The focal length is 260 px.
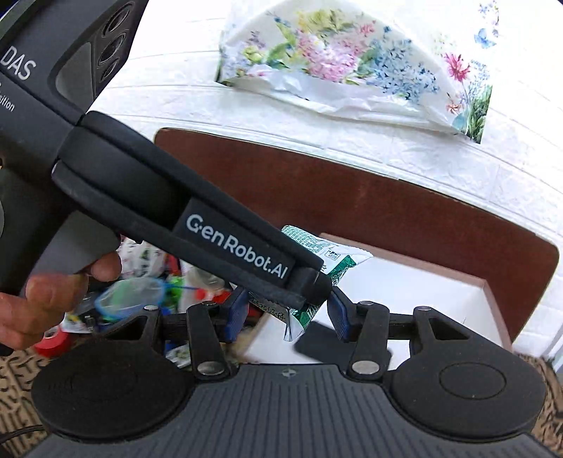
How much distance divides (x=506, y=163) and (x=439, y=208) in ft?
0.522

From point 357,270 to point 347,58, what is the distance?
0.330 metres

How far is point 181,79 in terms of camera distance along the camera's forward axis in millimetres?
455

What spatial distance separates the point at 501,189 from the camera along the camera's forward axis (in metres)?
0.332

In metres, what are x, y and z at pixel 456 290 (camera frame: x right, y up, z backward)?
(0.275, -0.101, -0.362)

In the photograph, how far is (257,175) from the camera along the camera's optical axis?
446 mm

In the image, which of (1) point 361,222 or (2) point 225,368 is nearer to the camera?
(2) point 225,368

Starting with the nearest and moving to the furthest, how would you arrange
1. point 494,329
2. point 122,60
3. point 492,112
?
point 122,60, point 494,329, point 492,112

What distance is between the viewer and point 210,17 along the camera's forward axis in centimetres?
38.9

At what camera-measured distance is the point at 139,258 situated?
1.115 ft

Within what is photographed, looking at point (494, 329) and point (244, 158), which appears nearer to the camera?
point (494, 329)

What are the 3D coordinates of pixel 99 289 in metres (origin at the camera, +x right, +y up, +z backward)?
(-0.273, -0.086, -0.299)

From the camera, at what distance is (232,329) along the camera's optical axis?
9.0 centimetres

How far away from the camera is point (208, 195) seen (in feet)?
0.211

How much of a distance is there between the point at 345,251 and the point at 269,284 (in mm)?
86

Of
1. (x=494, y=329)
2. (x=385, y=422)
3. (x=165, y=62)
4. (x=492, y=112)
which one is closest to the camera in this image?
(x=385, y=422)

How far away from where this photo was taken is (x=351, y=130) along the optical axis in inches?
15.46

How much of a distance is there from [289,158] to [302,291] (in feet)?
1.143

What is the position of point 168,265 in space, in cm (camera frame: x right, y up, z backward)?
(-19.0, -5.7, -38.0)

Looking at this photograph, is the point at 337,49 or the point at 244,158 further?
the point at 244,158

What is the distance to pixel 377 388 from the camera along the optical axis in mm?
49

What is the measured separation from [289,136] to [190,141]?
203 millimetres

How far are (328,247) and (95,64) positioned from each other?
166mm
